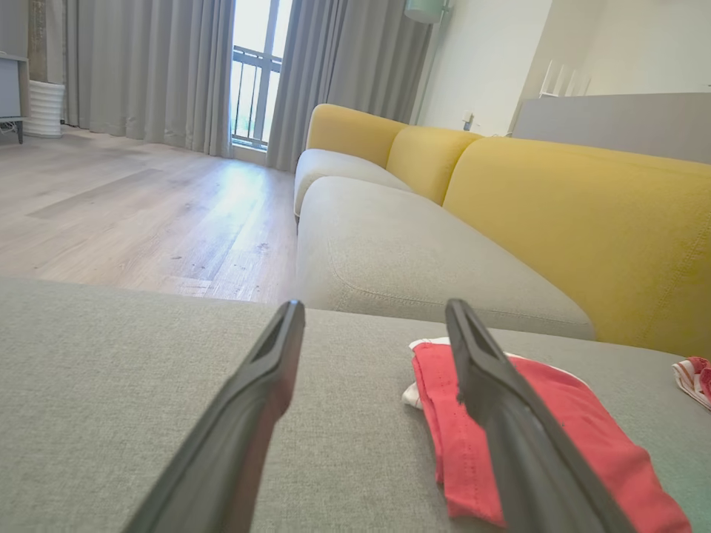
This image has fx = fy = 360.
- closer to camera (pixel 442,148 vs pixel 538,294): pixel 538,294
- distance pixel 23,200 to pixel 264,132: 8 feet
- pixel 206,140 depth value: 11 feet
